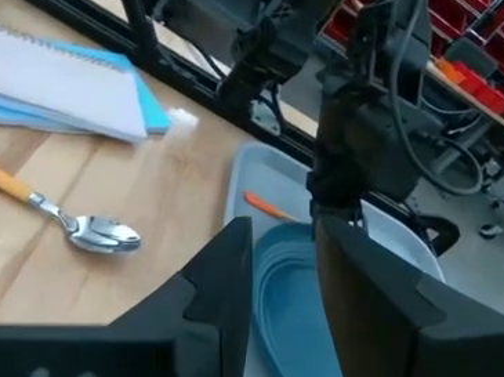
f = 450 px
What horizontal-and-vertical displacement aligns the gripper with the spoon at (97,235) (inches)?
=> left 4.8 in and down 5.0 in
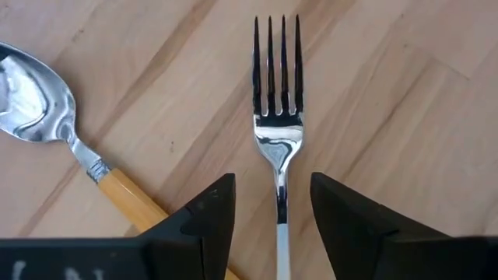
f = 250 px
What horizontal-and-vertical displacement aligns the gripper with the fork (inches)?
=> right 0.1 in and up 0.8 in
